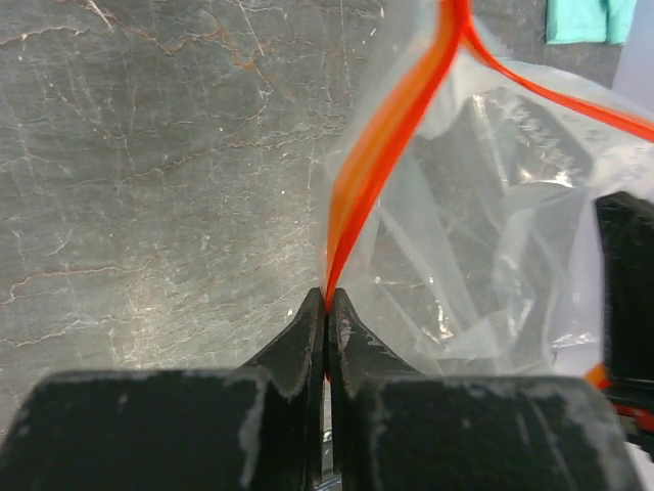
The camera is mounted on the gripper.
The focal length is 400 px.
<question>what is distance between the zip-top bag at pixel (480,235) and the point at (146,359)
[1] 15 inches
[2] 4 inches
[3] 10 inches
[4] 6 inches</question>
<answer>[1]</answer>
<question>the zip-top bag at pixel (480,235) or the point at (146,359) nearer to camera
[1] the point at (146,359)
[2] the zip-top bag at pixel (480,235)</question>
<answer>[1]</answer>
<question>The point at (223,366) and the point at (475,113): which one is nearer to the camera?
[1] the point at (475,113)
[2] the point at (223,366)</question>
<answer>[2]</answer>
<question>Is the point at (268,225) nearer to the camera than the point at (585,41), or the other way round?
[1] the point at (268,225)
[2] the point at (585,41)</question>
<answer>[1]</answer>
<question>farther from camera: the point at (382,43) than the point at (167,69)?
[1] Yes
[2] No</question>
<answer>[1]</answer>
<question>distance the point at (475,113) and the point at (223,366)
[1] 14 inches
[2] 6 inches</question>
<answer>[1]</answer>
